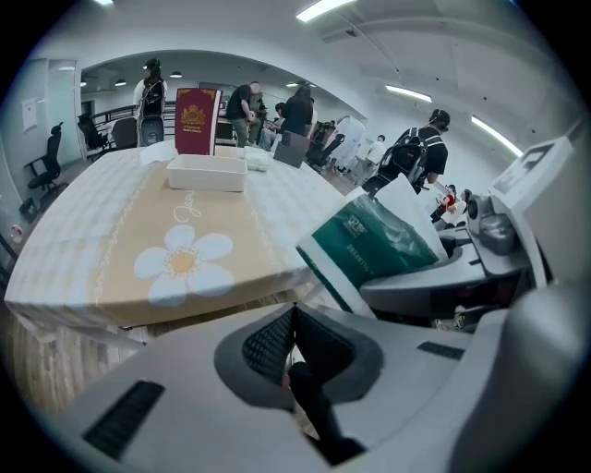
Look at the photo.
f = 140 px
The distance from the camera to the spot at (282,205) is 40.4 cm.
The distance from the camera to the spot at (221,278) is 20.2 cm.
The distance from the camera to the spot at (284,273) is 25.8 cm.
The distance from the camera to the spot at (277,246) is 29.0 cm.
The distance from the camera to the spot at (340,272) is 12.2 cm.
The distance from the camera to the spot at (245,119) is 174.8 cm.
The spot at (263,141) is at a depth of 247.6 cm.
